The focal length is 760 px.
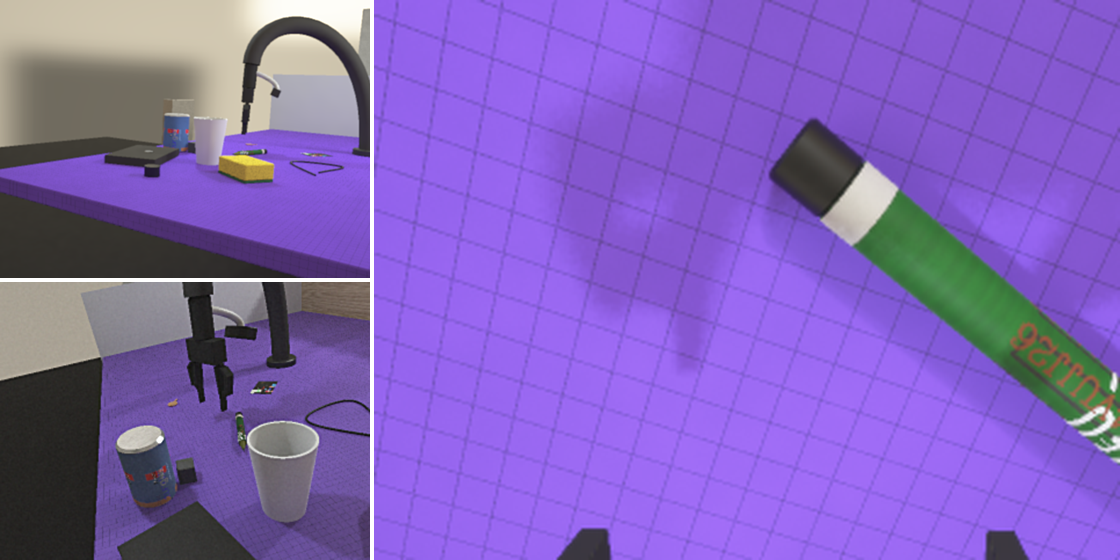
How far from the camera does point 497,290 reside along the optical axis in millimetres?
187

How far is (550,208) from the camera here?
0.593 feet

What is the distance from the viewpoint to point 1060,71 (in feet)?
0.526

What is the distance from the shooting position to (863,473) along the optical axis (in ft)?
0.614

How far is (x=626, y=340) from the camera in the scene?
18.6 centimetres

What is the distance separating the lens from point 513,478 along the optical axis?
199mm

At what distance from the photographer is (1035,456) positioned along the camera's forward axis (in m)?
0.181

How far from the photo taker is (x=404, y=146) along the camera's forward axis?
0.181m

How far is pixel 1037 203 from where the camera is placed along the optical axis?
0.167 metres
